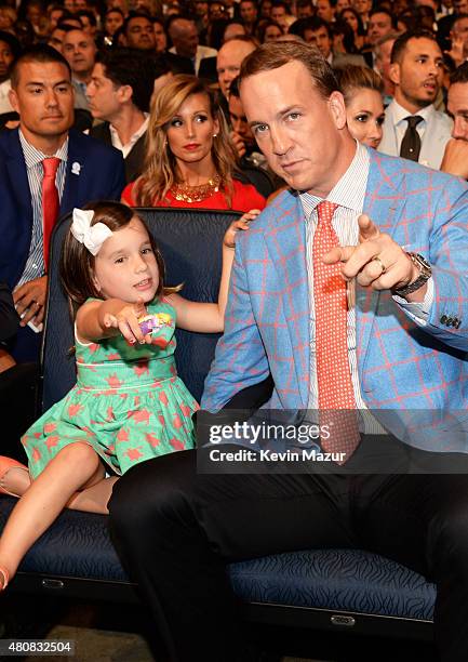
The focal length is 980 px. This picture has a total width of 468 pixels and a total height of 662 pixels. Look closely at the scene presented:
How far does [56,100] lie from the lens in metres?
3.50

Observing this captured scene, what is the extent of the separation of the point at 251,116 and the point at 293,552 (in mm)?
888

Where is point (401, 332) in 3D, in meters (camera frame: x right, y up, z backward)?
(0.33, 0.00, -1.92)

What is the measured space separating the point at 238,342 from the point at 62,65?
1852mm

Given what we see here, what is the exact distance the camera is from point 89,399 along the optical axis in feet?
7.71

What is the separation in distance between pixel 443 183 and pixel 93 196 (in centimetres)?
159

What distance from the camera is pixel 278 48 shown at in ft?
6.63

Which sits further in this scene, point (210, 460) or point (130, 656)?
point (130, 656)

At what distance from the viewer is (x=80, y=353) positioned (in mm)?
2375

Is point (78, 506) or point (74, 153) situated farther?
point (74, 153)

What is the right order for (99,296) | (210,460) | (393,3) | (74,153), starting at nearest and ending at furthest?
(210,460) < (99,296) < (74,153) < (393,3)

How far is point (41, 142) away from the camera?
3.44m

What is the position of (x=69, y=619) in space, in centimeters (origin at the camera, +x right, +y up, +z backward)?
(-43, -76, -258)

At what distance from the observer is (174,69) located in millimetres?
6430

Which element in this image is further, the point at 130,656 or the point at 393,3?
the point at 393,3

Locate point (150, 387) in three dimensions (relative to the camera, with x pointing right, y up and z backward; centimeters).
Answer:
(-20, -14, -235)

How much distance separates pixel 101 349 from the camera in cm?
233

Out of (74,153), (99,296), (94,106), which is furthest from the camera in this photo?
(94,106)

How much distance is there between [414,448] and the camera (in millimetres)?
1910

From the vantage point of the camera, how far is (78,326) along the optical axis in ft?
7.63

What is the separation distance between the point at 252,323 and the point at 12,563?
717 mm

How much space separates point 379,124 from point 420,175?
4.95 ft

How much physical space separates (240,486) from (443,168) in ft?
5.63
